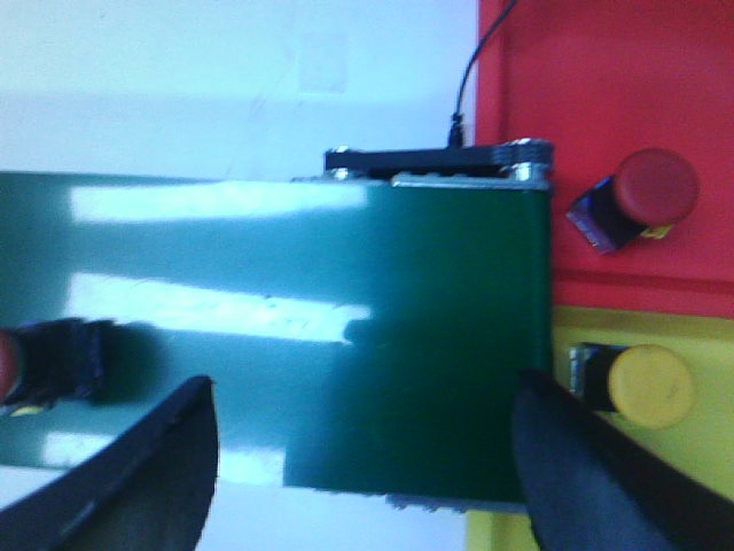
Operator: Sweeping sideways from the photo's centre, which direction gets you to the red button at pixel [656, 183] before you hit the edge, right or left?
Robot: Right
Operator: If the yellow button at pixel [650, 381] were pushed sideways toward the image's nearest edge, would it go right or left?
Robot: Right
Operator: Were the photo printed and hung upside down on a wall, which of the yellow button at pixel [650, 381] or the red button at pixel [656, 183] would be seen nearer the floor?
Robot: The red button
